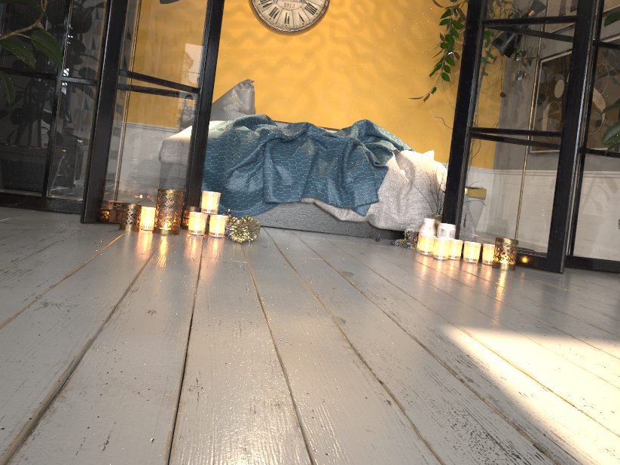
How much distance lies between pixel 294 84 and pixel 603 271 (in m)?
3.26

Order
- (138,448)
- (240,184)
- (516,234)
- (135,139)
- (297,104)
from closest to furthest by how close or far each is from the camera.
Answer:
(138,448)
(135,139)
(516,234)
(240,184)
(297,104)

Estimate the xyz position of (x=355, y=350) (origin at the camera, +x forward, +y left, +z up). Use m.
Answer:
(1.30, -0.09, -0.22)

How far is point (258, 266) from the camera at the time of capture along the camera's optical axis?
2235 millimetres

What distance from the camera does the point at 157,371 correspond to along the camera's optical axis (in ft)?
3.39

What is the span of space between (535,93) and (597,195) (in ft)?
2.52

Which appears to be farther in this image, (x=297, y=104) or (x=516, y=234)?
(x=297, y=104)

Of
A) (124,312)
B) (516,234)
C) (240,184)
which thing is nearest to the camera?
(124,312)

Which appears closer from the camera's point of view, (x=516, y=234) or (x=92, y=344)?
(x=92, y=344)

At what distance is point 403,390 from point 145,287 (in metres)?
0.80

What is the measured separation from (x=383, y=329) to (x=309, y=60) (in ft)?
15.6

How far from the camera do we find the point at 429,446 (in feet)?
2.83

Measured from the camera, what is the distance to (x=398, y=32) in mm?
6001

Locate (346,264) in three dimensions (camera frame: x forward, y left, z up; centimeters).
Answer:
(256, -14, -12)

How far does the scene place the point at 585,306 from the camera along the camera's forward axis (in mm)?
2244

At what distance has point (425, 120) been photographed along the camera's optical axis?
612 centimetres

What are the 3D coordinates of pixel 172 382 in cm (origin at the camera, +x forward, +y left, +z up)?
(99, 20, -22)

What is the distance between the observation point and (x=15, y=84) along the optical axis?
10.2 ft

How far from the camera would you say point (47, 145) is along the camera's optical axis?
3159 millimetres

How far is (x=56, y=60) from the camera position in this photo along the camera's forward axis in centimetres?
268

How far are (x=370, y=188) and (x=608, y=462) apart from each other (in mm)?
2908

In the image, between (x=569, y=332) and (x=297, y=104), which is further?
(x=297, y=104)

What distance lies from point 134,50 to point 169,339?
1966 mm
